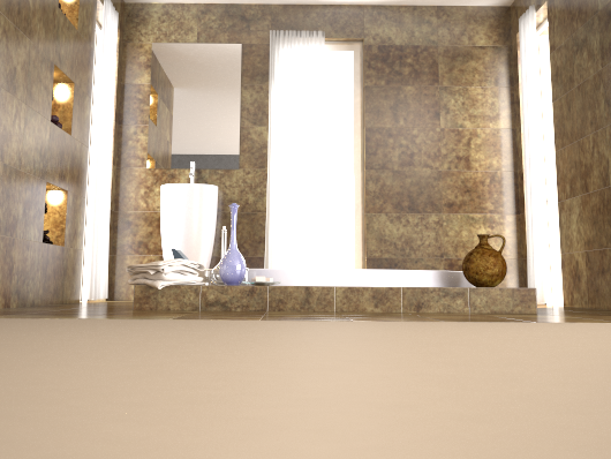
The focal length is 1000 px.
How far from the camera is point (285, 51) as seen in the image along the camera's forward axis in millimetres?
8394

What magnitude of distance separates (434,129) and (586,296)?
231 cm

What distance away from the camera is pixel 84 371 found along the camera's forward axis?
1475 millimetres

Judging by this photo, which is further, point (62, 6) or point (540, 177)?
point (540, 177)

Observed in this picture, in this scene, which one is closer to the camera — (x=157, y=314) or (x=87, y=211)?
(x=157, y=314)

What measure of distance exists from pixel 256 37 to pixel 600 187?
3.43 m

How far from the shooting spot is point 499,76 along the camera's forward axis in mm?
8422

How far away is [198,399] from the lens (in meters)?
1.13

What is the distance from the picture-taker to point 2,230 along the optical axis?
16.7ft

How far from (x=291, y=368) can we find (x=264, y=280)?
139 inches

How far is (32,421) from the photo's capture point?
94cm

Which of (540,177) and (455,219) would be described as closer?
(540,177)

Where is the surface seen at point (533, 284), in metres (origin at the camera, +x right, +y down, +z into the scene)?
(1.72, 0.39, 7.75)

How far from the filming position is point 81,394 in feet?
3.84

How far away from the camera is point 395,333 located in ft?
9.09

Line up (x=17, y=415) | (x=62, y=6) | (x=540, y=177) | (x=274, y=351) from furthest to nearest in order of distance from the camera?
(x=540, y=177)
(x=62, y=6)
(x=274, y=351)
(x=17, y=415)

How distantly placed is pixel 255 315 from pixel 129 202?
419cm

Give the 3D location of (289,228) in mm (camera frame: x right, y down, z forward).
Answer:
(-128, -17, 8272)

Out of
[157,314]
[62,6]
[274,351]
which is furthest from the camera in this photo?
[62,6]

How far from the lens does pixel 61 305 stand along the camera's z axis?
20.5 feet

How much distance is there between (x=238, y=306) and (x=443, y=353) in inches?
125

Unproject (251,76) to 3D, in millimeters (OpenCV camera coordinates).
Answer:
(-456, -1290, 8389)

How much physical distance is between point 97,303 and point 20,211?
4.91 ft
